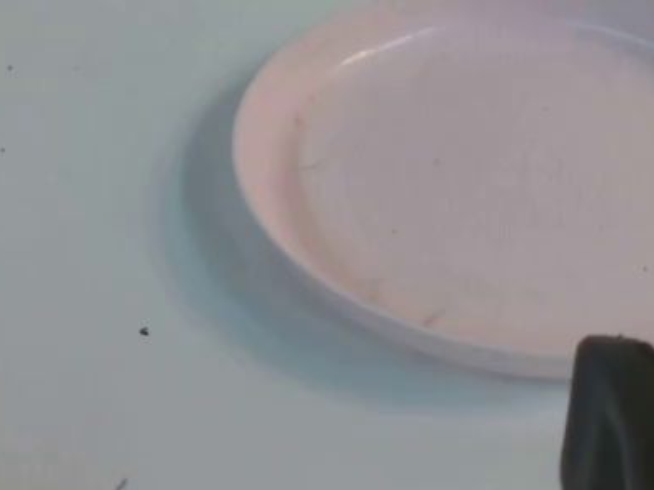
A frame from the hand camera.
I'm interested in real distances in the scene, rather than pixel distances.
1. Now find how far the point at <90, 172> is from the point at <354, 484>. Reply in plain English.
Straight-line distance, the point at <354, 484> to the point at <90, 172>: 15.4 centimeters.
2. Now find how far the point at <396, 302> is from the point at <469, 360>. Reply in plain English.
Straight-line distance, the point at <469, 360> to the point at <396, 302>: 3.2 centimeters.
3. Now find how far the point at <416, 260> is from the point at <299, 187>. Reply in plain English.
Straight-line distance, the point at <299, 187> to the point at <416, 260>: 4.9 centimeters.
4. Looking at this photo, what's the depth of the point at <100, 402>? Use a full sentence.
Looking through the camera, the point at <100, 402> is about 27.6 centimeters away.
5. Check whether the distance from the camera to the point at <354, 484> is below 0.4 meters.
Yes.
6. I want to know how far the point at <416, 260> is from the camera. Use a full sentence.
The camera is separated from the point at <416, 260> by 30.3 centimeters.
